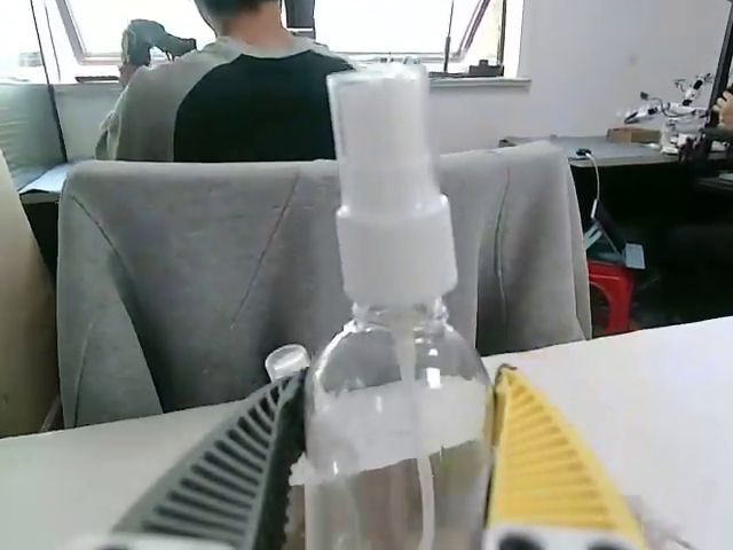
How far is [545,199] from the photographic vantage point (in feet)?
1.706

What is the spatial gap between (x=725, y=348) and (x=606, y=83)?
7.524 feet

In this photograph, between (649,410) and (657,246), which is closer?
(649,410)

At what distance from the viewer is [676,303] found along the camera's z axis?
173.7 cm

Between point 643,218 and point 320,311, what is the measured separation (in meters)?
2.036

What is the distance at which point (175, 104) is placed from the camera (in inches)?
27.31

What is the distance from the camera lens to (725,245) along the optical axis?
1511 millimetres

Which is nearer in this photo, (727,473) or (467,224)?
(727,473)

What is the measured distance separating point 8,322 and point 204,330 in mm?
835

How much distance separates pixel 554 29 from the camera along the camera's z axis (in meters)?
2.313

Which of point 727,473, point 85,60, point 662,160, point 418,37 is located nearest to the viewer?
point 727,473

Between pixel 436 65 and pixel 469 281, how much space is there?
6.854 feet

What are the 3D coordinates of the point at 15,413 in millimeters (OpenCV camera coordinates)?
(-687, 267, 1011)

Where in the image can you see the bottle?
(401, 425)

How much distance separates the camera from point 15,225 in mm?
1146

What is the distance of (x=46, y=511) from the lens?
332mm

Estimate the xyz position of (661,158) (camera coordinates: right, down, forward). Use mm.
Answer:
(1109, -443, 1955)

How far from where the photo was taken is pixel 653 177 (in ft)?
6.744
